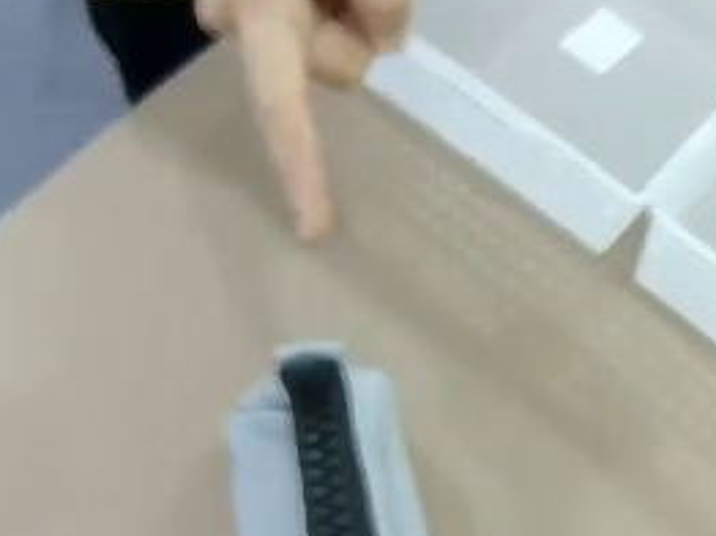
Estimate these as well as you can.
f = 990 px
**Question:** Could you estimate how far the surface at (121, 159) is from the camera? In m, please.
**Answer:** It's about 0.557 m away.

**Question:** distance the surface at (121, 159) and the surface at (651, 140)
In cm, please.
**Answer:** Looks like 31.1 cm.

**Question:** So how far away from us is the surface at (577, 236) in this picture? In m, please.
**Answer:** 0.543 m, roughly.

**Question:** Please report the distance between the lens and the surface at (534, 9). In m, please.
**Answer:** The surface at (534, 9) sits about 0.623 m away.

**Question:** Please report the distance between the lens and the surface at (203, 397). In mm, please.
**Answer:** 490 mm from the camera.

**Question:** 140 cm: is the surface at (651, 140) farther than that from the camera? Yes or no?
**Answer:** No

